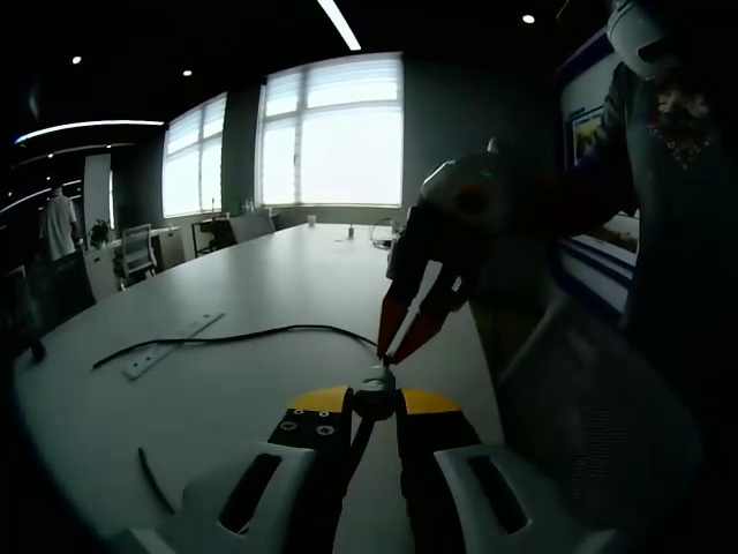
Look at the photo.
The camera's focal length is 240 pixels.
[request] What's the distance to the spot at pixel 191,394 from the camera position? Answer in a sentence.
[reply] It's about 26.6 cm away.
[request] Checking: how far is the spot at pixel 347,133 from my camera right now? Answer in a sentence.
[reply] Its depth is about 228.1 cm.
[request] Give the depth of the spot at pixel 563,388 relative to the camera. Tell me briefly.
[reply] Roughly 19.9 cm.
